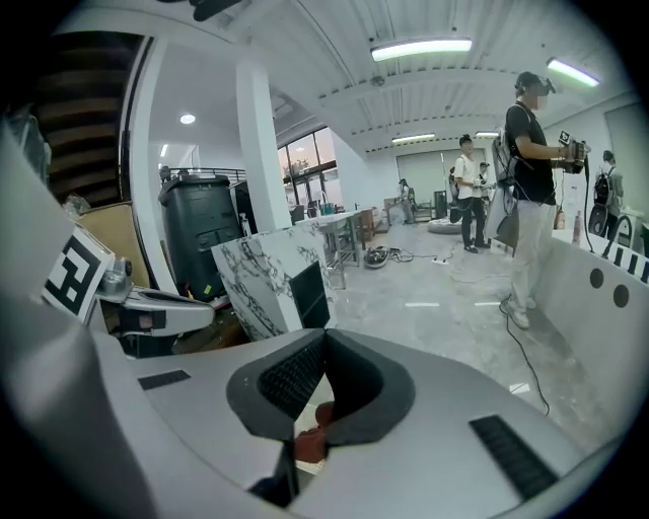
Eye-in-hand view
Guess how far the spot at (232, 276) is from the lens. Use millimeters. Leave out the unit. 708
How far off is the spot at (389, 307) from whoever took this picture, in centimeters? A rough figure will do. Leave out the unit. 121
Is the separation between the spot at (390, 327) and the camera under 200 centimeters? yes
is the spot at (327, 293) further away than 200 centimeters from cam no
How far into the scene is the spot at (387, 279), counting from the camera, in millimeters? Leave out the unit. 1685
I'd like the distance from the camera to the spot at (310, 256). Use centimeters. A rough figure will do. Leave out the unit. 83
